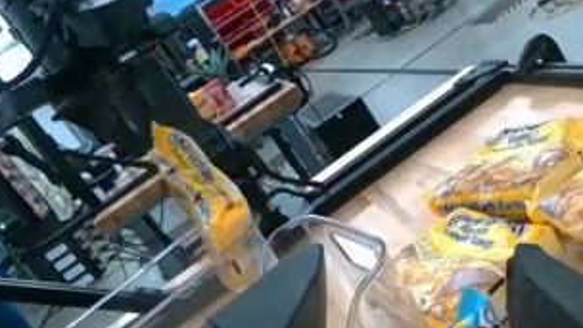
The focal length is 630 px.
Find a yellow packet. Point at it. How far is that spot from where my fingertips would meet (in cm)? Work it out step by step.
Where the fingertips would meet: pixel (429, 282), depth ≈ 10.9 cm
Yellow packet: pixel (461, 252), depth ≈ 43.4 cm
Forward = object depth − fingertip depth = 43.4 − 10.9 = 32.5 cm
Right of the fingertips ≈ 5.4 cm
Down from the fingertips ≈ 3.4 cm
Straight-line distance = √(forward² + right² + down²) = √(32.5² + 5.4² + 3.4²) = 33.1 cm
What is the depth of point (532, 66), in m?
0.771
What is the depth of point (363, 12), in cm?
523.2
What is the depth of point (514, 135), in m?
0.582
